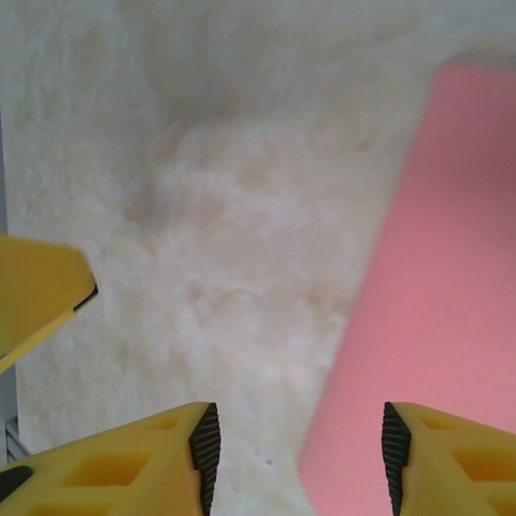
1. Lateral shift needed to align the end effector with the pink sheet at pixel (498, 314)? Tell me briefly.
Best guess: 7.2cm right.
2. How far past the fingertips, in the pointing direction, is the pink sheet? Tell me briefly.
Approx. 6.1cm.
